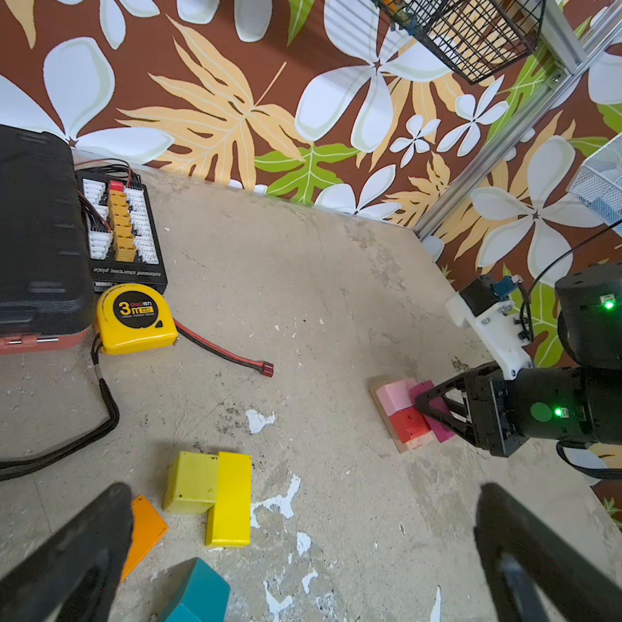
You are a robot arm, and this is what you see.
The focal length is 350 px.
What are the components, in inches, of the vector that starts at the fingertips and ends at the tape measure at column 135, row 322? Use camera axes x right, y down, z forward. (-5.4, -1.5, 7.5)
